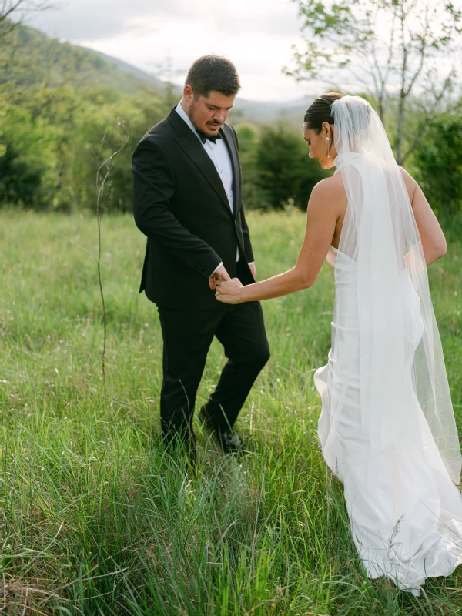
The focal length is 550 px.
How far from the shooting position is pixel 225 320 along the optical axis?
11.9ft

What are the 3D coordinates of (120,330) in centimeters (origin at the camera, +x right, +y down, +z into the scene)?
(-113, 23, 566)

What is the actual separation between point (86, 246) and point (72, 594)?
7.47m

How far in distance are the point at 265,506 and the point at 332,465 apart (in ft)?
1.34

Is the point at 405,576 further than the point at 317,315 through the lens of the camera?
No

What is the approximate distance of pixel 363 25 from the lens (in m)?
7.28

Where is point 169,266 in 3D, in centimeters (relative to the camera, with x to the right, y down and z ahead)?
(-39, -26, 343)

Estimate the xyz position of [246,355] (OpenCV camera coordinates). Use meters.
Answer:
(0.10, 0.31, 3.64)

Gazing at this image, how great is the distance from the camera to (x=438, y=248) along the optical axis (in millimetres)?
2885

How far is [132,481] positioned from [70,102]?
3090cm

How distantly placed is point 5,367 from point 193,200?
2.19m

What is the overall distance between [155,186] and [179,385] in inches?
48.9

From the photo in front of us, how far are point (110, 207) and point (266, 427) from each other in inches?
606

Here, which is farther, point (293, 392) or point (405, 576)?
point (293, 392)

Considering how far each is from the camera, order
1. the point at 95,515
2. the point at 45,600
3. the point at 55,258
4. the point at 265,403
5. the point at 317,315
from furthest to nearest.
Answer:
the point at 55,258 > the point at 317,315 > the point at 265,403 > the point at 95,515 > the point at 45,600

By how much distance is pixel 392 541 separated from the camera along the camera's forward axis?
2.43 meters

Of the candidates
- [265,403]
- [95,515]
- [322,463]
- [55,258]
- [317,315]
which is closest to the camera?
[95,515]

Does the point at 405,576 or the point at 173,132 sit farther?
the point at 173,132

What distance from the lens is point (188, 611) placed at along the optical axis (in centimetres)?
207

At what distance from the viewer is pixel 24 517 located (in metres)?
2.53

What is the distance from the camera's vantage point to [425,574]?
7.81 feet

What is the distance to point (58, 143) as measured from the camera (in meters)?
30.0

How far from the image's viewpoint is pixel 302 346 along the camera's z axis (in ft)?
16.5
